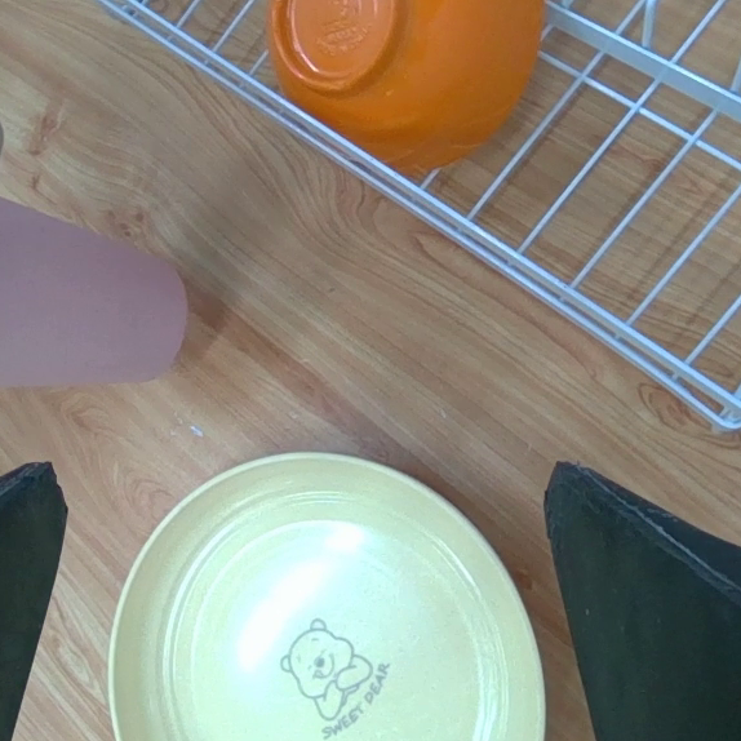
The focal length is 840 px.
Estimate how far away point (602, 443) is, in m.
0.364
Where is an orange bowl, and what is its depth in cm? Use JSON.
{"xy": [411, 25], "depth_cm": 29.1}
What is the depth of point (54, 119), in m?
0.495
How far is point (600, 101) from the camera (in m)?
0.383
